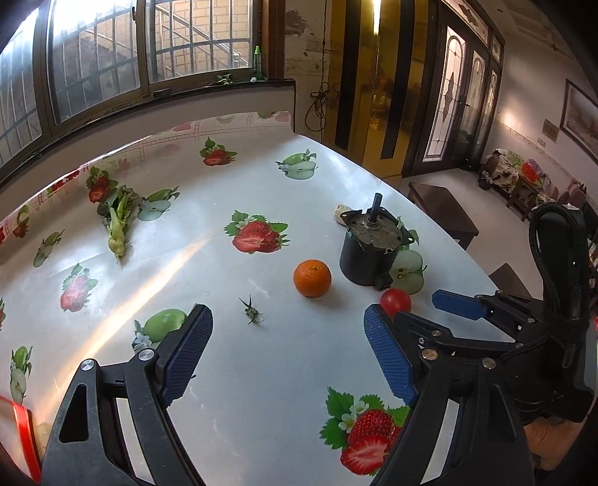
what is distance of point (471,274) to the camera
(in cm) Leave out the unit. 19.3
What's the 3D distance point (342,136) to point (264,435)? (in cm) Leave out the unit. 138.3
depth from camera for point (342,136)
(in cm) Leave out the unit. 121.8
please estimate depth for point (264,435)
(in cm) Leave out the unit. 12.9
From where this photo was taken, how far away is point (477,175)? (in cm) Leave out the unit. 259.7
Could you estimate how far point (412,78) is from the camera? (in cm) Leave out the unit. 89.2
